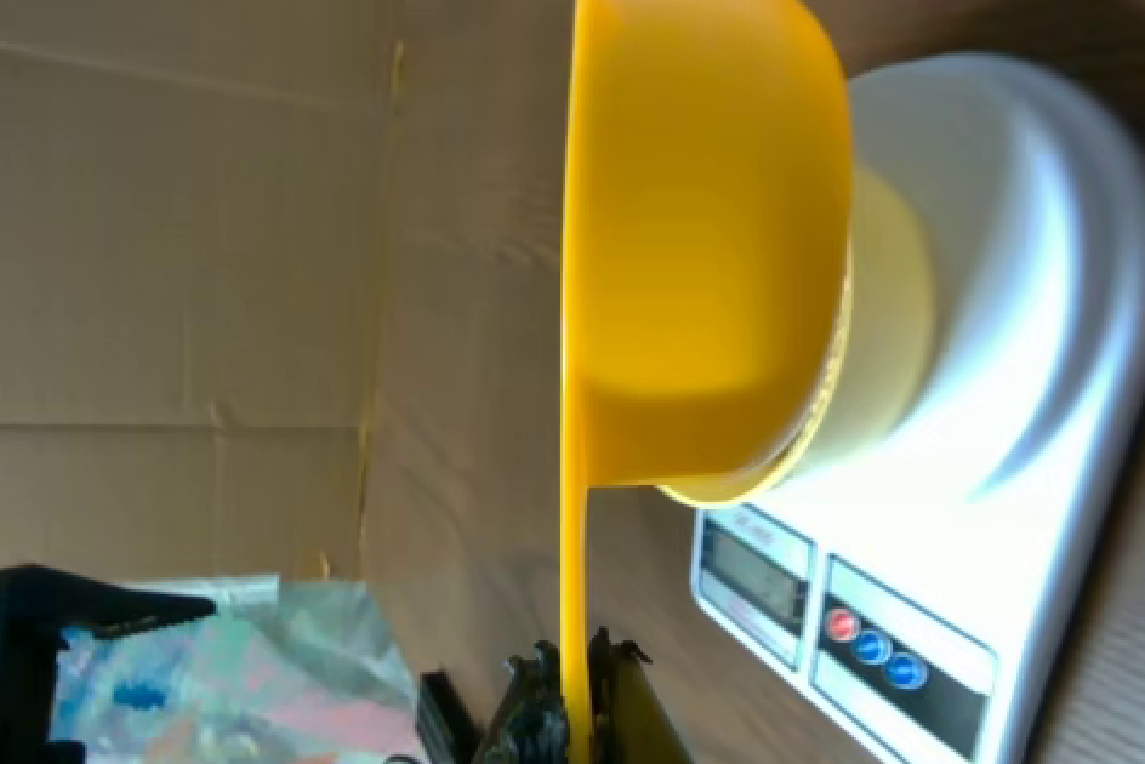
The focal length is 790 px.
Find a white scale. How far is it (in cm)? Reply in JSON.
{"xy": [891, 573], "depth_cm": 25.3}
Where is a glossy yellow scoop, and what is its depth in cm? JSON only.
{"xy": [709, 146], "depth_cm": 9.6}
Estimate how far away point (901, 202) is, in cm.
22.4
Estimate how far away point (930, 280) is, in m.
0.22
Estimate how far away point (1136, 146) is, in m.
0.21
